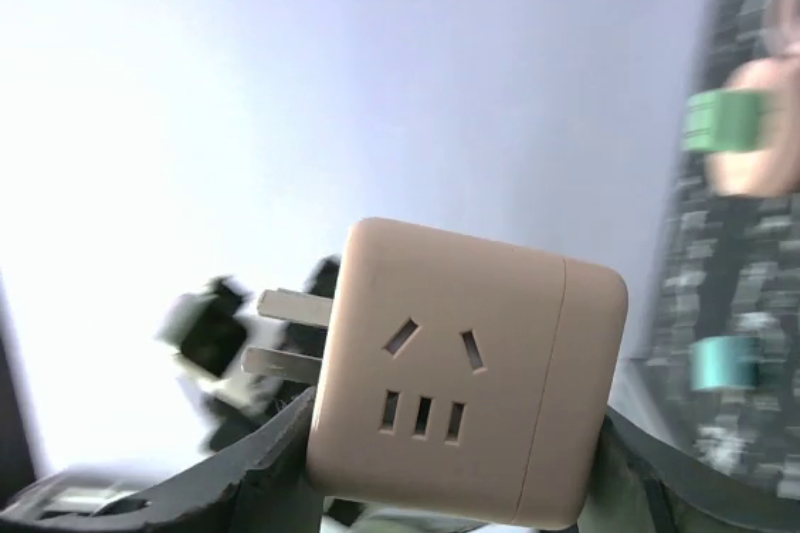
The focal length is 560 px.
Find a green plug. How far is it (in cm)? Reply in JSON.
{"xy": [724, 115], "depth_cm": 39.2}
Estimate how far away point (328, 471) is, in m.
0.104
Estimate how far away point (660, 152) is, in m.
0.685
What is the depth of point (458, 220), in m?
0.735
